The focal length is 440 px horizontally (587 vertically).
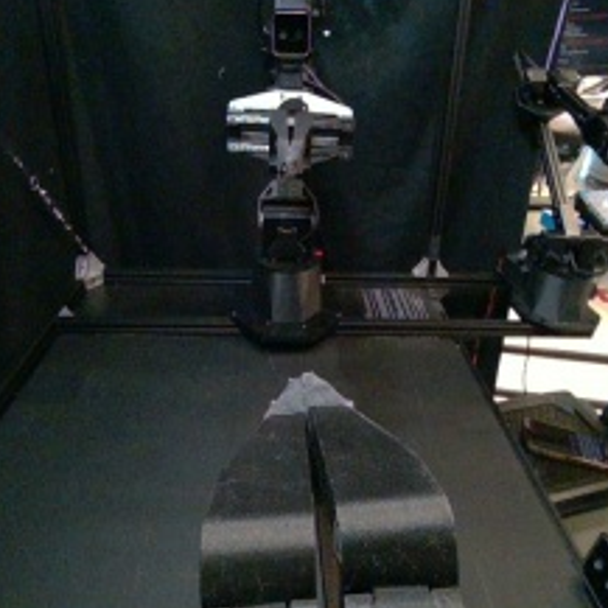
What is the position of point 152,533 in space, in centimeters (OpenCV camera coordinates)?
(-16.5, 18.8, 46.5)

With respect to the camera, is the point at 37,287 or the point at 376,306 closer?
the point at 37,287

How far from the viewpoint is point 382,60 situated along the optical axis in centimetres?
87.1

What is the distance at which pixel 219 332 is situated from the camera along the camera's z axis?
768 millimetres

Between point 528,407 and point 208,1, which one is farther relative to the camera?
point 528,407

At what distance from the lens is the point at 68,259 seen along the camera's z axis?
84.1 centimetres

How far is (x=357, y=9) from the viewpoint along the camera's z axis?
0.842 meters

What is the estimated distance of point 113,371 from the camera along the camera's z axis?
0.673 m

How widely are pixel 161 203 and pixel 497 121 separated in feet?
2.324

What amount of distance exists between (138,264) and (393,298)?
556 mm

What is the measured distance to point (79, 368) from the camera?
0.672 metres

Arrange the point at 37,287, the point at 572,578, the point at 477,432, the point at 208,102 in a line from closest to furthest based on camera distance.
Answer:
the point at 572,578
the point at 477,432
the point at 37,287
the point at 208,102

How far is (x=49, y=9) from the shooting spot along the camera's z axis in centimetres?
75.9

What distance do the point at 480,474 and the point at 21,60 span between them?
832mm

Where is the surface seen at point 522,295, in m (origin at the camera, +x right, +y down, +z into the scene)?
(0.452, -0.012, 0.918)

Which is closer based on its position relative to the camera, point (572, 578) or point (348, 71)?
point (572, 578)

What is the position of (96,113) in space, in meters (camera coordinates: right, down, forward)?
(-0.409, -0.281, 0.860)

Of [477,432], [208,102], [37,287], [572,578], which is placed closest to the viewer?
[572,578]

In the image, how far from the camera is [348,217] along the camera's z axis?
0.963 m

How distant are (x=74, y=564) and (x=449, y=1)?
2.977 ft

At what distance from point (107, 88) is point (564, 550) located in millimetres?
926

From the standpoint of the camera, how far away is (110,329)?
756 mm

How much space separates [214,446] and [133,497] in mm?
111
